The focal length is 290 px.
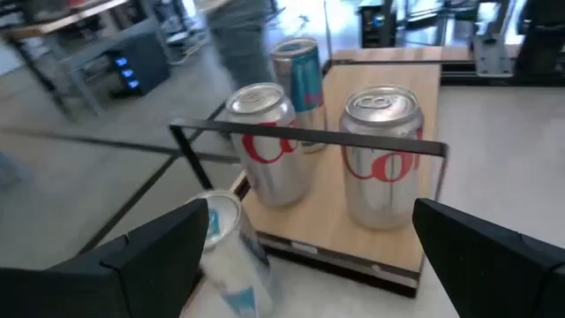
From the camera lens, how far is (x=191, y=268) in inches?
3.64

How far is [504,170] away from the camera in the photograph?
344 millimetres

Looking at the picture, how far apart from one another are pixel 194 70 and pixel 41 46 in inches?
52.94

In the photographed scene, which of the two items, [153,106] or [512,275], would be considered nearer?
[512,275]

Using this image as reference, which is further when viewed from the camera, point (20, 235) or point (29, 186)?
point (29, 186)

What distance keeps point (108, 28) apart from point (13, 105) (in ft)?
5.758

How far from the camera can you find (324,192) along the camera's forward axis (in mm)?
315

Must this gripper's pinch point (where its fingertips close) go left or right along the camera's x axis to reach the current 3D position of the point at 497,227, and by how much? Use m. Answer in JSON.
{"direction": "right", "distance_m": 0.049}

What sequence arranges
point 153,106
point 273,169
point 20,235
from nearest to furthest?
point 273,169 → point 20,235 → point 153,106

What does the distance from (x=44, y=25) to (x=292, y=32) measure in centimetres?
209.0

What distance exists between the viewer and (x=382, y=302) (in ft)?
0.868

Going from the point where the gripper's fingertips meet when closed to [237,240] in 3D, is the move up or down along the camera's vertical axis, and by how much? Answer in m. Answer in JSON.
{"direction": "down", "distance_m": 0.035}

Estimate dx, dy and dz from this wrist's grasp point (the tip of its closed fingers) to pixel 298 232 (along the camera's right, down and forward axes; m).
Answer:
(0.003, 0.051, 0.174)

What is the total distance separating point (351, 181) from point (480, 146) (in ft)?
0.805

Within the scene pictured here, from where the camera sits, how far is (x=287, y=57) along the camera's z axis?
295mm

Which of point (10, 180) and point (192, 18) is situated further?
point (192, 18)

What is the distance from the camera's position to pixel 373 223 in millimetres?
266

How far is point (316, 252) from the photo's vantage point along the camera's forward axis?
10.82 inches

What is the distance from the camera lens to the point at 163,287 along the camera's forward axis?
0.076 meters

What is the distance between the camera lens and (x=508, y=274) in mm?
67

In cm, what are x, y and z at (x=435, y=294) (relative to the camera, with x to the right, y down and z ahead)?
(13.8, 12.2, 26.0)

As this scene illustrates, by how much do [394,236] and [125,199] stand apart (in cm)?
177.7

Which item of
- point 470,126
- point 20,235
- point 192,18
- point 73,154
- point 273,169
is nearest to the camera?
point 273,169

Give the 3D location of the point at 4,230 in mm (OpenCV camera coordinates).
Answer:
(-1672, 407, 1691)

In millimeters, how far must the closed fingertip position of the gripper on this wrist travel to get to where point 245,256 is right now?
116

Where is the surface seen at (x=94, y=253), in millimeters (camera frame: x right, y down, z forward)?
(-44, 21, 65)

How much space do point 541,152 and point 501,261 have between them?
1.277 feet
